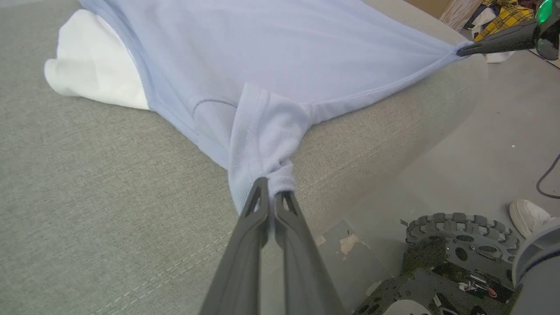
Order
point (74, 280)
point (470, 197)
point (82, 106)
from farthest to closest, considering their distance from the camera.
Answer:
point (470, 197), point (82, 106), point (74, 280)

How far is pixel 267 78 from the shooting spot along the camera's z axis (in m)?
0.246

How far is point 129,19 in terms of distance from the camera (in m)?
0.230

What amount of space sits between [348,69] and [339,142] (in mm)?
105

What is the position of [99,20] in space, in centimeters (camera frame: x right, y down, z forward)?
(-19.3, -14.2, 22.5)

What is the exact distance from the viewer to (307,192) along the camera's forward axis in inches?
8.50

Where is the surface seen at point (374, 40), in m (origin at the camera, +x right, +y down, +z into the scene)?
(0.141, -0.163, 0.314)

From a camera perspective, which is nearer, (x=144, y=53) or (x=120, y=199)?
(x=120, y=199)

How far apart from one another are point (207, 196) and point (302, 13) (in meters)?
0.289

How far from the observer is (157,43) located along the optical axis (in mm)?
211

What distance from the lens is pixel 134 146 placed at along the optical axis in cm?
18.7

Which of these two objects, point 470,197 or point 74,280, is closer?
point 74,280

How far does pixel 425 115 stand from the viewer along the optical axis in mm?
303

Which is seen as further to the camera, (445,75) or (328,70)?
(445,75)

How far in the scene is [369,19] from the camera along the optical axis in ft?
1.108

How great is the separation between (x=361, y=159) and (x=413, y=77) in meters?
0.140

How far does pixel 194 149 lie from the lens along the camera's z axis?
199mm

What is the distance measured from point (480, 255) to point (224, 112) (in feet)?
1.555

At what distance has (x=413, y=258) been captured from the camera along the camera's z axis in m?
0.472

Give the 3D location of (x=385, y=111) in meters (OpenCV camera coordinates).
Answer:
(0.139, -0.052, 0.280)

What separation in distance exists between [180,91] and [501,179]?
0.956 meters

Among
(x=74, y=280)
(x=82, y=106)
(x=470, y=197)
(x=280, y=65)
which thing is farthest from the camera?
(x=470, y=197)

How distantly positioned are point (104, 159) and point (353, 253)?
0.533 m
